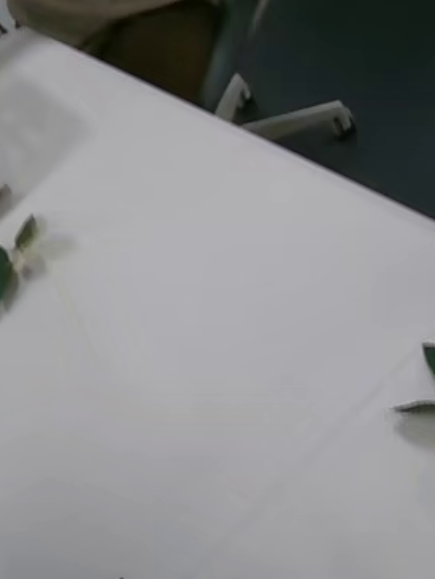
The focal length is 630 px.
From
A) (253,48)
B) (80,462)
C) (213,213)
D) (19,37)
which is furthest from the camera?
(253,48)

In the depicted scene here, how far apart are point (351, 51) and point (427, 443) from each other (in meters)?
1.74

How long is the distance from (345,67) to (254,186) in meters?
1.46

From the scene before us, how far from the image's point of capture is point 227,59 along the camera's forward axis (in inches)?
51.47

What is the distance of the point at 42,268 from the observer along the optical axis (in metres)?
0.61

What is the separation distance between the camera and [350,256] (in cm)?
45.7

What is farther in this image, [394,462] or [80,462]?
[80,462]

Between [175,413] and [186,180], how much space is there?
0.24 metres

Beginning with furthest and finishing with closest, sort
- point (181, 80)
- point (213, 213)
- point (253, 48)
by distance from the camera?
1. point (253, 48)
2. point (181, 80)
3. point (213, 213)

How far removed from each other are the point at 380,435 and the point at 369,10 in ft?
6.19

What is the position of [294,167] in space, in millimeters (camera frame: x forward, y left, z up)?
(541, -64, 101)

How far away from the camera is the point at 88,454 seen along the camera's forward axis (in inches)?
17.79

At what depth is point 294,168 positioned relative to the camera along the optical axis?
0.54m

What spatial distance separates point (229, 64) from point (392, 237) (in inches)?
37.70

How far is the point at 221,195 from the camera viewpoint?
562mm

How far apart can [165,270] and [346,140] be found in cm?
125.3

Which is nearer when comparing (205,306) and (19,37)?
(205,306)

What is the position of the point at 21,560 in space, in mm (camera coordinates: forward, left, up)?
(420, 139, -192)

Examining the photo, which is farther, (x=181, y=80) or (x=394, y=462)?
(x=181, y=80)

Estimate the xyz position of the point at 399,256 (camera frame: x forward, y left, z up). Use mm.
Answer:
(438, -126, 22)

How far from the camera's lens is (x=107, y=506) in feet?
1.37

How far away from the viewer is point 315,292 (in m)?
0.45

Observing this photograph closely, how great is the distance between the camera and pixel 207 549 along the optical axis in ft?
1.20
